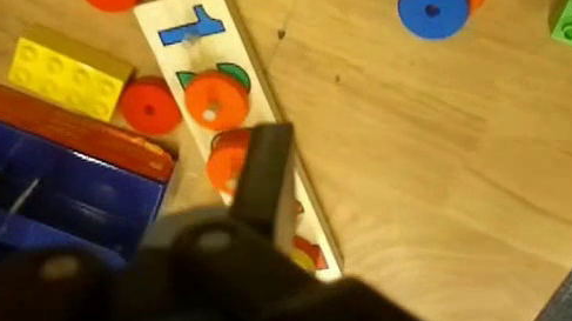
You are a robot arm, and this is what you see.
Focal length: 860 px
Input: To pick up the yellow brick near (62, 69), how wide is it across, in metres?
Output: 0.038
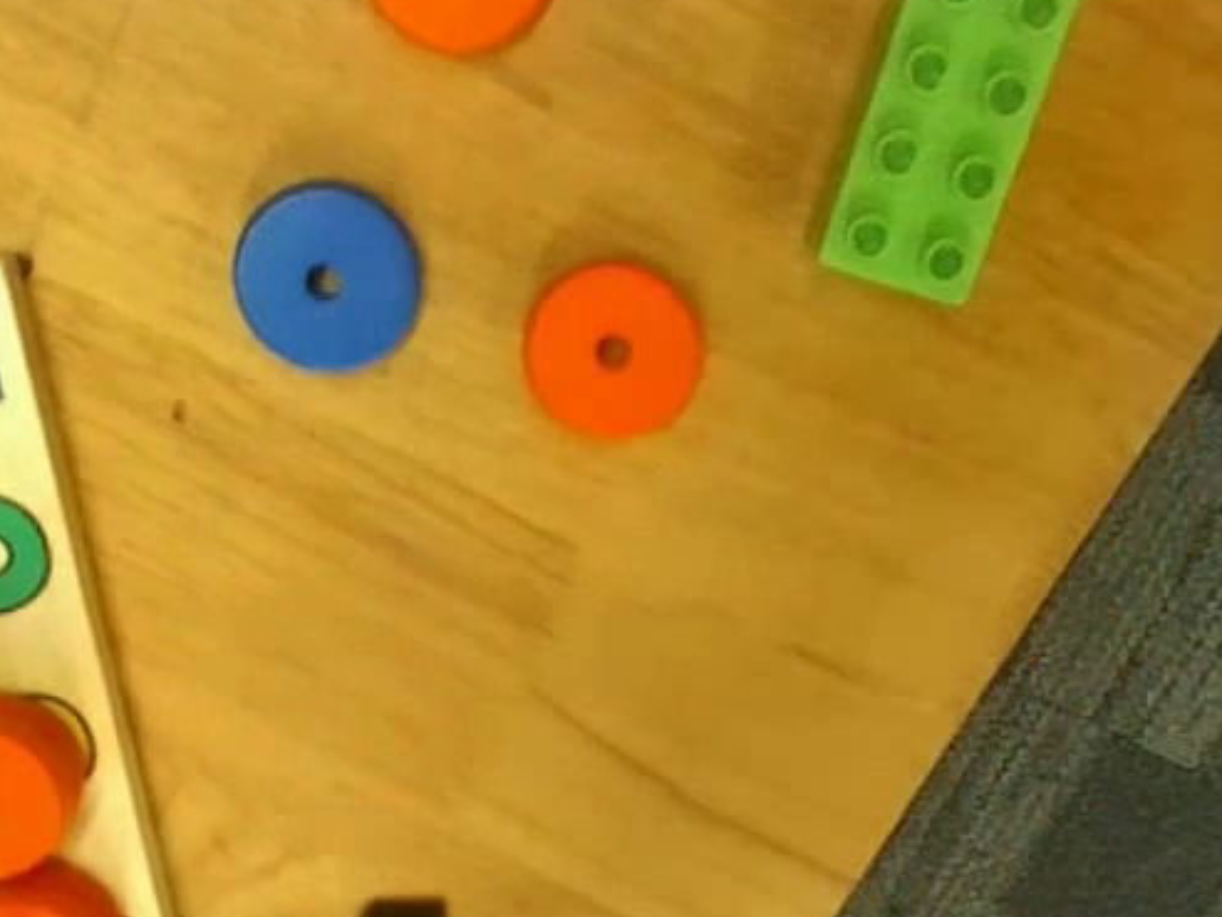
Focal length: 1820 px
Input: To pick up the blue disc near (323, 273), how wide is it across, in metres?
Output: 0.037
